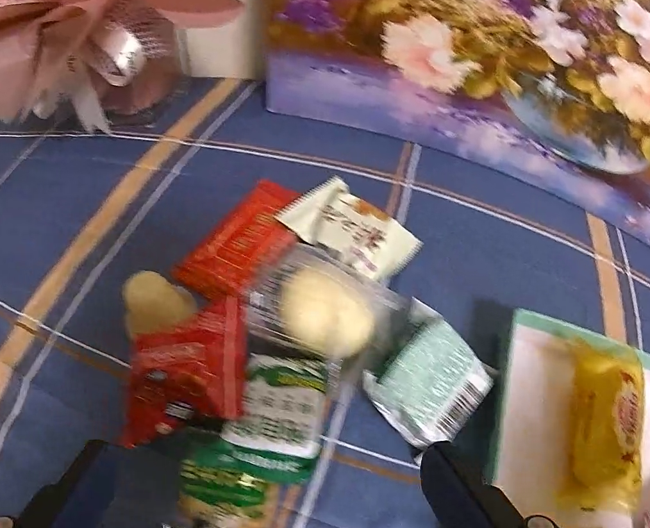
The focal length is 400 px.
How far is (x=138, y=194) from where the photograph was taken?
315mm

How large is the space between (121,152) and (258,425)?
12.91 inches

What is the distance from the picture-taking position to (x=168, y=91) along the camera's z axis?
0.41 m

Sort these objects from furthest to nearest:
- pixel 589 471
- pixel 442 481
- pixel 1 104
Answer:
pixel 1 104 → pixel 589 471 → pixel 442 481

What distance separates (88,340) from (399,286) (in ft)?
0.70

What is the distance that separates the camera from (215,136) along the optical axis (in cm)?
37.1

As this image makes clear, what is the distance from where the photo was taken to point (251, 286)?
217 mm

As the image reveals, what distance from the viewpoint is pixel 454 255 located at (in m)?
0.29

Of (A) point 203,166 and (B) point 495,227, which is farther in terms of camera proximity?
(A) point 203,166

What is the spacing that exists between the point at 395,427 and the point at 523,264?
178 millimetres

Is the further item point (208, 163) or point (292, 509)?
point (208, 163)

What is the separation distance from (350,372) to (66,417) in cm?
17.6

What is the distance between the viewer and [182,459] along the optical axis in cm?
18.4

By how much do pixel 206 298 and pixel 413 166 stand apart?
22.2cm

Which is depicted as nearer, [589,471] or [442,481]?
[442,481]

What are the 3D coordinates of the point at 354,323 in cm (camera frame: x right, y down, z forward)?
(1.6, 3.2, 21.0)

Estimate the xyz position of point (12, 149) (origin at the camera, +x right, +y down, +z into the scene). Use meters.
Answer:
(-0.395, -0.175, 0.382)

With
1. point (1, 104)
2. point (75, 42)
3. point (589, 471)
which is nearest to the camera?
point (589, 471)

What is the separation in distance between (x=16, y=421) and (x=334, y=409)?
0.21m

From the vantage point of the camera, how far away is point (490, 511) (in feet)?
0.23

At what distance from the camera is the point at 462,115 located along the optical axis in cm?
34.2

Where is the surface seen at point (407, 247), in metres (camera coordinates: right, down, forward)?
(0.059, -0.013, 0.278)

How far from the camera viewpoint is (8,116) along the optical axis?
0.872ft
